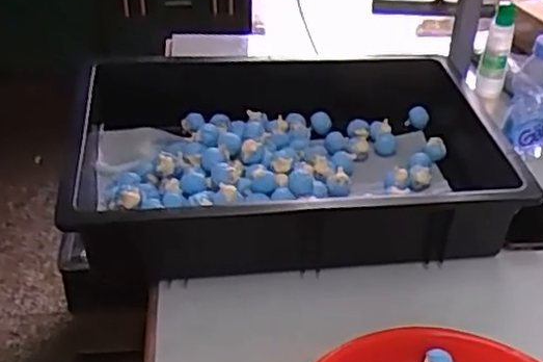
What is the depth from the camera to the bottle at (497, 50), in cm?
97.4
